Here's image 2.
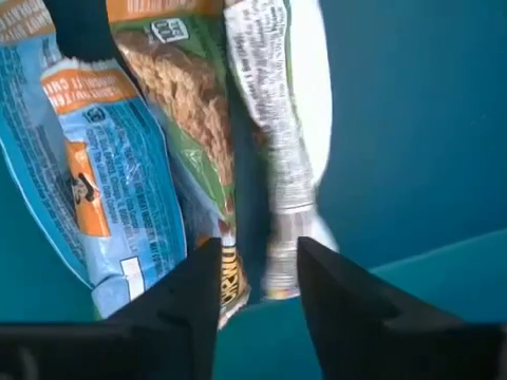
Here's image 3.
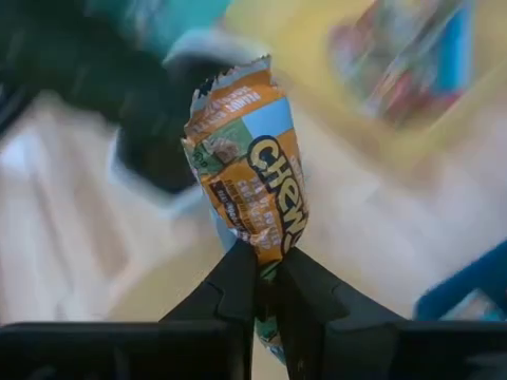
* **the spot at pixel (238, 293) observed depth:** 6.9 centimeters.
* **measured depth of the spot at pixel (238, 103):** 8.3 centimeters.
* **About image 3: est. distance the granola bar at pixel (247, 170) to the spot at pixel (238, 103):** 1.7 centimeters.
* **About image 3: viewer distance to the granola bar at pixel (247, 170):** 8.3 centimeters.
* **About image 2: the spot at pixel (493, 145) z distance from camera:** 16.5 centimeters.
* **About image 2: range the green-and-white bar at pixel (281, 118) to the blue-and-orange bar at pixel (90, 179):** 6.2 centimeters.
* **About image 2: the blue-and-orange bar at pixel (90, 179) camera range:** 9.4 centimeters.
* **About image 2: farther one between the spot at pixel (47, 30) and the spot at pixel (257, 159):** The spot at pixel (257, 159).
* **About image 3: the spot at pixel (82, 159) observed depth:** 47.9 centimeters.
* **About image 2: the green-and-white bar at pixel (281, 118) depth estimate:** 11.4 centimeters.
